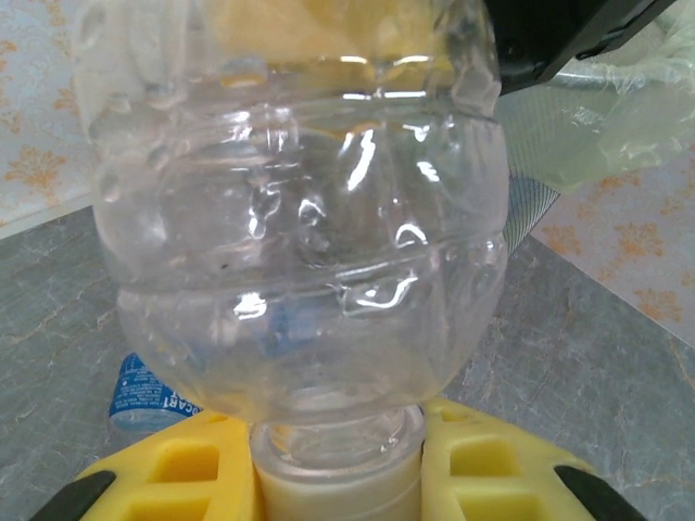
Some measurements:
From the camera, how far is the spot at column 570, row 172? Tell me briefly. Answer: From the viewpoint of this photo, the spot at column 570, row 172 is 0.271m away.
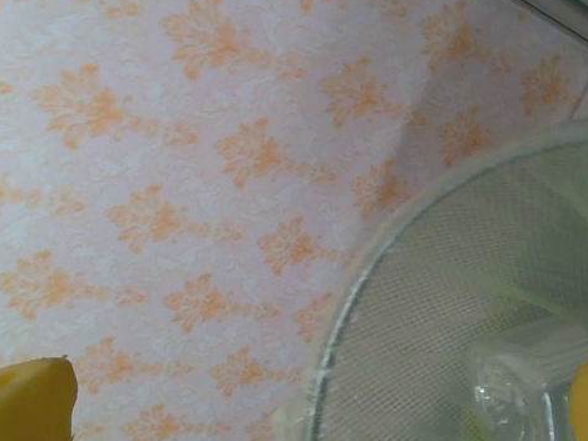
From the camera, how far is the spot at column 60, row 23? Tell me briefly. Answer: From the viewpoint of this photo, the spot at column 60, row 23 is 0.303m away.
